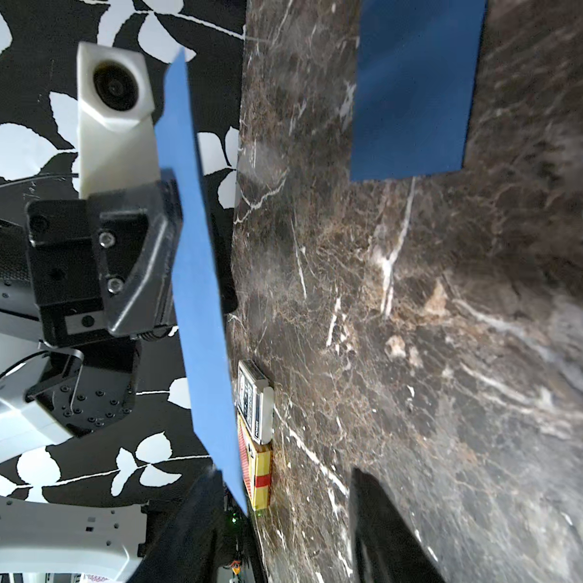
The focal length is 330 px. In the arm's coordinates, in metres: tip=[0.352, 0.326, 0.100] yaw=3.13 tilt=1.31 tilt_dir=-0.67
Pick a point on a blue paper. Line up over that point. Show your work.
Blue paper: pixel (420, 37)
Going straight down, the gripper lands at: (501, 460)
Offset right in the image ≈ -0.003 m
Offset up in the image ≈ 0.167 m
Image right, in the arm's axes = (cos(yaw), sin(yaw)) = (cos(3.13), sin(3.13)) = (-1.000, 0.012)
Image up, in the arm's axes = (-sin(yaw), cos(yaw)) = (-0.012, -1.000)
Move = offset right × image right + offset up × image up = -0.003 × (-1.000, 0.012) + 0.167 × (-0.012, -1.000) = (0.001, -0.167) m
Goal = tip + move = (0.352, 0.326) + (0.001, -0.167) = (0.353, 0.159) m
Length of the move = √(0.001² + (-0.167)²) = 0.167 m
Already lined up (within 0.02 m)? 0.167 ≥ 0.02, so no
